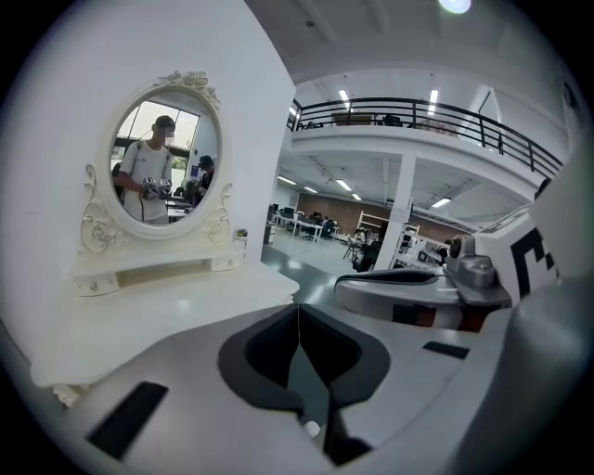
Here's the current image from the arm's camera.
Q: What depth does the camera see the point at (355, 286) at?
A: About 106 mm
Q: Who's farther from the camera here, the point at (326, 302) or the point at (261, 199)?
A: The point at (326, 302)
Q: distance from the point at (267, 292) to the point at (261, 199)?
A: About 570 mm
